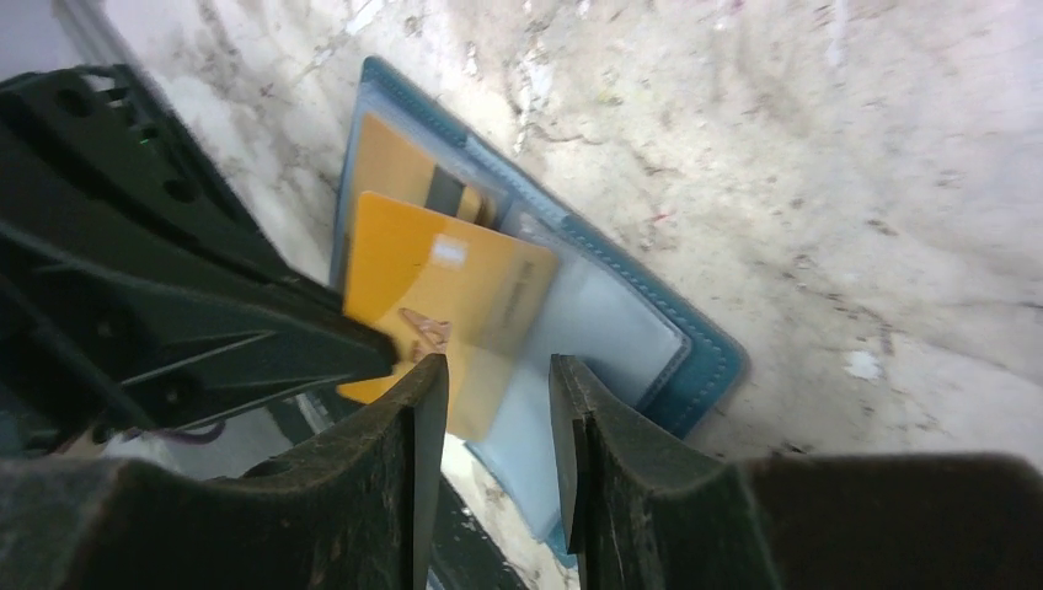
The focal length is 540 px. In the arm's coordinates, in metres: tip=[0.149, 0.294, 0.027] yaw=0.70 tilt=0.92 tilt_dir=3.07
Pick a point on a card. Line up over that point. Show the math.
Card: pixel (450, 279)
Spot straight below the gripper: (532, 351)
Gap right in the image ≈ -0.017 m
Gap up in the image ≈ 0.022 m
Image right, in the arm's axes = (cos(yaw), sin(yaw)) = (cos(0.70), sin(0.70)) = (0.765, 0.644)
Image up, in the arm's axes = (-sin(yaw), cos(yaw)) = (-0.644, 0.765)
Move = gap right × image right + gap up × image up = -0.017 × (0.765, 0.644) + 0.022 × (-0.644, 0.765) = (-0.027, 0.006) m
Target = tip + move = (0.149, 0.294) + (-0.027, 0.006) = (0.122, 0.300) m
Distance to move = √((-0.027)² + 0.006²) = 0.028 m
Lined up before the move (within 0.02 m)? 0.028 ≥ 0.02, so no
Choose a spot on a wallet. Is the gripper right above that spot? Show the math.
Wallet: pixel (618, 320)
Spot straight below the gripper: (532, 351)
Gap right in the image ≈ 0.029 m
Gap up in the image ≈ 0.016 m
Image right, in the arm's axes = (cos(yaw), sin(yaw)) = (cos(0.70), sin(0.70)) = (0.765, 0.644)
Image up, in the arm's axes = (-sin(yaw), cos(yaw)) = (-0.644, 0.765)
Move = gap right × image right + gap up × image up = 0.029 × (0.765, 0.644) + 0.016 × (-0.644, 0.765) = (0.012, 0.031) m
Target = tip + move = (0.149, 0.294) + (0.012, 0.031) = (0.161, 0.325) m
Distance to move = √(0.012² + 0.031²) = 0.033 m
Lined up (within 0.02 m)? 0.033 ≥ 0.02, so no
